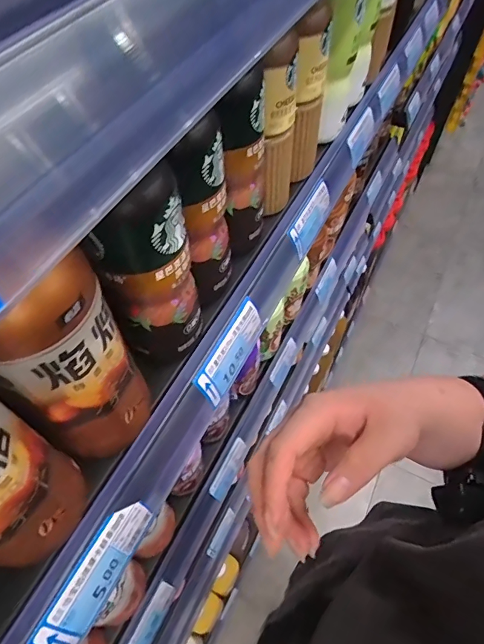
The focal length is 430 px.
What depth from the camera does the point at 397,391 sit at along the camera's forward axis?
327 millimetres

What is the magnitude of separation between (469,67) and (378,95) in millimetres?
1545

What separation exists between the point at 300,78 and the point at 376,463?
286 millimetres

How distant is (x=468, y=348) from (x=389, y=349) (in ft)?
0.95

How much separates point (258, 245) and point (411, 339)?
1.43 metres

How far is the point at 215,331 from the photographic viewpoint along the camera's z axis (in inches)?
12.36

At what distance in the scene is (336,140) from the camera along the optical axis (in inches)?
17.11

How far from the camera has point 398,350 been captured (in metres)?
1.69

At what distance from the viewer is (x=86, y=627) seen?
0.24 m

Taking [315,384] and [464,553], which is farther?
[315,384]

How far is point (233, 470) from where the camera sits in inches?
21.59

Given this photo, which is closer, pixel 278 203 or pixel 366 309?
pixel 278 203

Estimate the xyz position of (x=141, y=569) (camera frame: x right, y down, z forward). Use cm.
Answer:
(-10.8, 26.5, 46.2)

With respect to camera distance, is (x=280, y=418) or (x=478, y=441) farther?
(x=280, y=418)

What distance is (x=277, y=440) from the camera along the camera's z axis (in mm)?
276

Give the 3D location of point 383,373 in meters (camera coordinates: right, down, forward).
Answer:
(0.582, 0.213, 1.776)

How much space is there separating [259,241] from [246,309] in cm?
6.0

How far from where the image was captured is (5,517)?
182 mm

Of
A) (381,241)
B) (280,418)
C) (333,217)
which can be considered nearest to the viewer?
(333,217)

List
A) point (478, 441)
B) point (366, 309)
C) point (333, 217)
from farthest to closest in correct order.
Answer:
point (366, 309)
point (333, 217)
point (478, 441)

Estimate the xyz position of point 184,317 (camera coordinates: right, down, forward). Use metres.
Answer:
(-0.036, -0.003, 0.268)

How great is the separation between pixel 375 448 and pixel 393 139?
0.84 metres

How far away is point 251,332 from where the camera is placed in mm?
345
